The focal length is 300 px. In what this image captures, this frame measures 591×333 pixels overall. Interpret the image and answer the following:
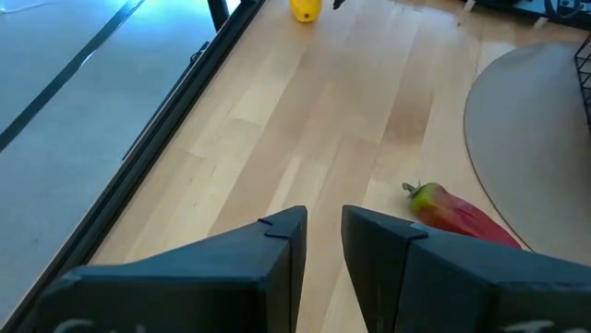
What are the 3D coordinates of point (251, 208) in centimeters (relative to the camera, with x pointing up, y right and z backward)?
(-4.4, -5.1, -33.2)

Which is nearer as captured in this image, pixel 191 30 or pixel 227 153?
pixel 227 153

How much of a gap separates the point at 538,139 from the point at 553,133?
0.023 metres

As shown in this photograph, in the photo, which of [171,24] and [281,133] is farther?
[171,24]

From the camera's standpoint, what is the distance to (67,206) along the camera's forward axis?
1.169m

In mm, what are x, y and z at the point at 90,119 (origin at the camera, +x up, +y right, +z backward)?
(227, -956, -1367)

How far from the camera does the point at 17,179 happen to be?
1220mm

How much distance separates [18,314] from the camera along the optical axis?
10.44 inches

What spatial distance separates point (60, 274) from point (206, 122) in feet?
0.720

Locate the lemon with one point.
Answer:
(307, 9)

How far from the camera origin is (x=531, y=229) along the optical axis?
0.321 meters

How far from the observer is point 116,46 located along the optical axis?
1.593 meters

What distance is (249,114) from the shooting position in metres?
0.391

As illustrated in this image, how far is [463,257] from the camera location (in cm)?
5.1

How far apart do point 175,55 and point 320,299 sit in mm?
1602

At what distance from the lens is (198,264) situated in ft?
0.155

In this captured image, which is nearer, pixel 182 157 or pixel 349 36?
pixel 182 157

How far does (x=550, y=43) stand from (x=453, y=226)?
1.223 feet
